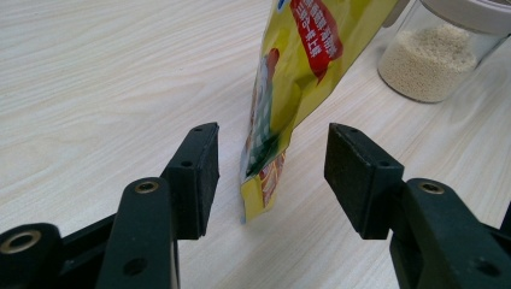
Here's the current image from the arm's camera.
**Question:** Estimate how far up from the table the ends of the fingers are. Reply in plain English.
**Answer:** To bring its tips level with the table, the hand must descend 6.6 centimeters.

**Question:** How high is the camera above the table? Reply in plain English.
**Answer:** The lens's height over the table is 15.9 centimeters.

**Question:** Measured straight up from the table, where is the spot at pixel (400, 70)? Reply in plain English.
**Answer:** The spot at pixel (400, 70) is 2.2 centimeters above the table.

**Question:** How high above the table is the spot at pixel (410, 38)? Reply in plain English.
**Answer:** Measured up from the table, the spot at pixel (410, 38) is at 4.8 centimeters.

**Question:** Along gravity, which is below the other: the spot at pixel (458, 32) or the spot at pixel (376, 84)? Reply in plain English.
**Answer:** Of the spot at pixel (458, 32) and the spot at pixel (376, 84), the spot at pixel (376, 84) is lower.

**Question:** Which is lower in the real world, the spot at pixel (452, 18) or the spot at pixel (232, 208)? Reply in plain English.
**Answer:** The one that's lower is the spot at pixel (232, 208).

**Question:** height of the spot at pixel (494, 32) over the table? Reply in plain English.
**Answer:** Measured up from the table, the spot at pixel (494, 32) is at 7.7 centimeters.

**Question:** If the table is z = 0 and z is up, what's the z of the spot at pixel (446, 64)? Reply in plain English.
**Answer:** Relative to the table, the height of the spot at pixel (446, 64) is 4.4 centimeters.

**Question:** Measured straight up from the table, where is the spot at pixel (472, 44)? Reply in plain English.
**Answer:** Relative to the table, the height of the spot at pixel (472, 44) is 6.4 centimeters.

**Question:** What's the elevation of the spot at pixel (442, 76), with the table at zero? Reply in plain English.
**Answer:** Relative to the table, the height of the spot at pixel (442, 76) is 3.3 centimeters.

